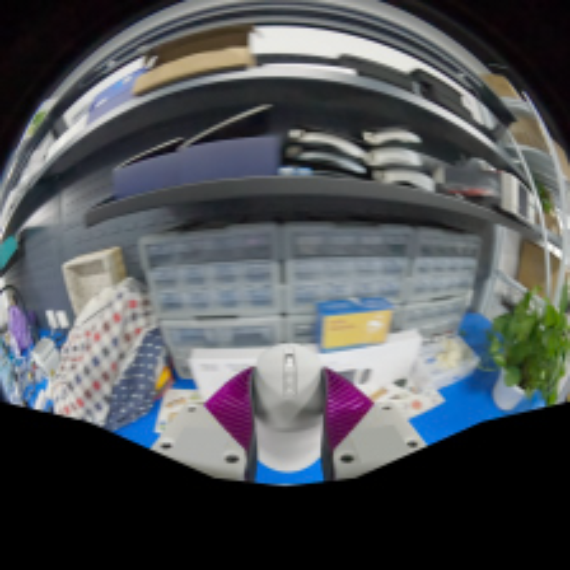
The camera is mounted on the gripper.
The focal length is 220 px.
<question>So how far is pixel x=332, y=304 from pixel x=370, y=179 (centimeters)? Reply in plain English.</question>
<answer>It's about 25 cm.</answer>
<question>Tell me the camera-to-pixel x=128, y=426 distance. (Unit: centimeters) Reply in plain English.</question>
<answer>Approximately 34 cm.</answer>
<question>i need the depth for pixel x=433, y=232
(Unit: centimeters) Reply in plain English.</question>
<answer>That's 41 cm.</answer>
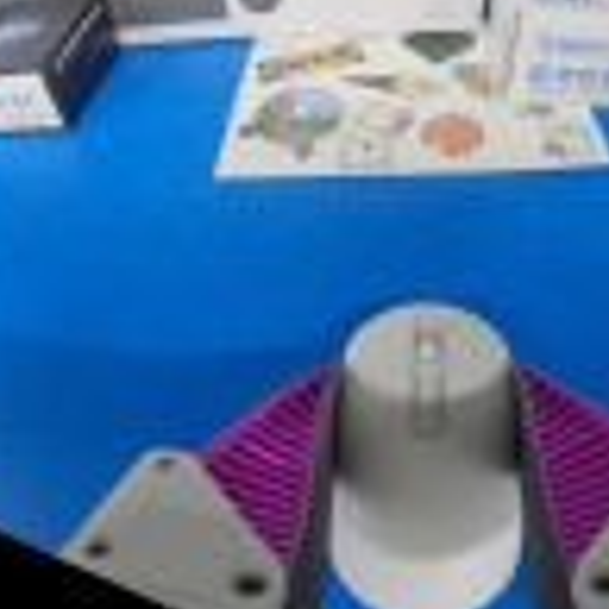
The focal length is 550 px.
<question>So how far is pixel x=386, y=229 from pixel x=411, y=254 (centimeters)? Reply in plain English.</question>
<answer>It's about 2 cm.</answer>
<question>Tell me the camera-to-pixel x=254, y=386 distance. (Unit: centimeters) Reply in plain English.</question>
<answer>Approximately 22 cm.</answer>
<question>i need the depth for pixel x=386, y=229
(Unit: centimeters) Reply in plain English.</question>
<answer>That's 25 cm.</answer>
